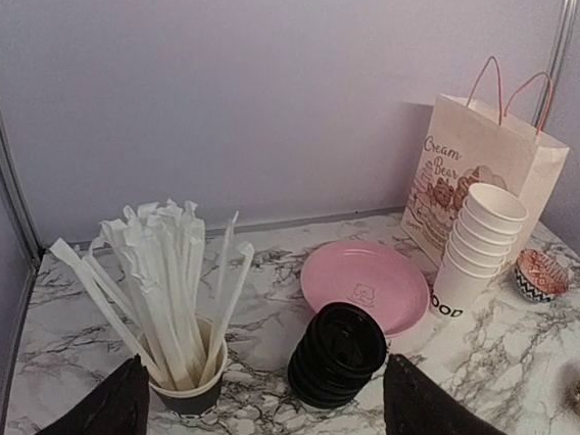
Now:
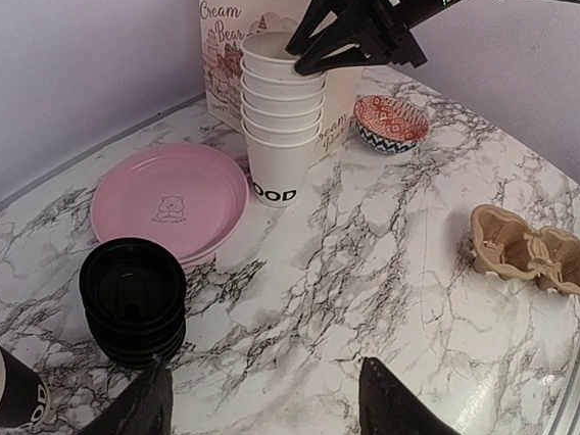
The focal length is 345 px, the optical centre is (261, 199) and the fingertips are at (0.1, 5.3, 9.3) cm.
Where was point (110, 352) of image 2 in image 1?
[306, 382]
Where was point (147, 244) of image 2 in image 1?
[366, 316]
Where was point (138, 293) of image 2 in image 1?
[348, 347]
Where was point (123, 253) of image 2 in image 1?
[346, 315]
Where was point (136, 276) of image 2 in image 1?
[349, 335]
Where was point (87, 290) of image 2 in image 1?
[319, 328]
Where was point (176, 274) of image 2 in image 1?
[381, 344]
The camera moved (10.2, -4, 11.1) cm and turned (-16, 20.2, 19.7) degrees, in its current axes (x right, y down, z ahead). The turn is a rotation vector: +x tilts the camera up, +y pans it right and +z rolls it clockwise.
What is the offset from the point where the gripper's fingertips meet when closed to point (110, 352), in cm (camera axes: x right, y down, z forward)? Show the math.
In image 1: (306, 382)
Lens distortion: too large to triangulate
Depth by eye ~ 25.3 cm
Right of the camera ~ -12.8 cm
Down from the camera ~ 13.0 cm
Offset = (right, down, depth) - fingertips = (-12.8, 13.0, 25.3) - (0.1, 5.3, 9.3) = (-12.9, 7.7, 16.0) cm
Between the fingers? no
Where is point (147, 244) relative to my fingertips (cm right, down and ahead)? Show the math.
In image 1: (366, 316)
Lens distortion: too large to triangulate
Depth by eye ~ 29.3 cm
Right of the camera ~ -10.1 cm
Down from the camera ~ 4.0 cm
Offset = (right, down, depth) - fingertips = (-10.1, 4.0, 29.3) - (0.1, 5.3, 9.3) = (-10.2, -1.3, 20.0) cm
Between the fingers? no
